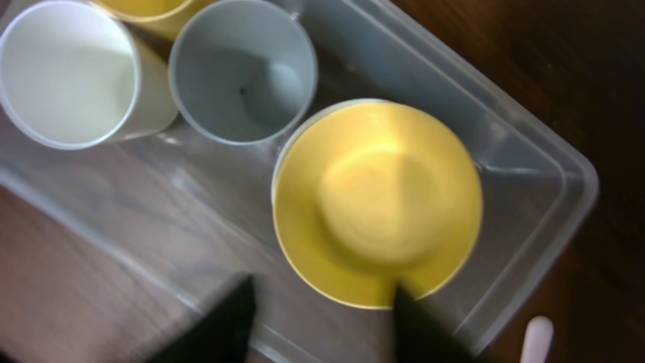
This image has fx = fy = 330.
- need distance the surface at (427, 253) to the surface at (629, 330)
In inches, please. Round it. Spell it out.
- Nine inches.
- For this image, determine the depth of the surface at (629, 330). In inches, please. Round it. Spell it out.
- Eleven inches.
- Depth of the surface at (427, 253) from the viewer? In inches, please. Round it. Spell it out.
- Eight inches.
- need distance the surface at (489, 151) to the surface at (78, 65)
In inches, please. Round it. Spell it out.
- Eleven inches.
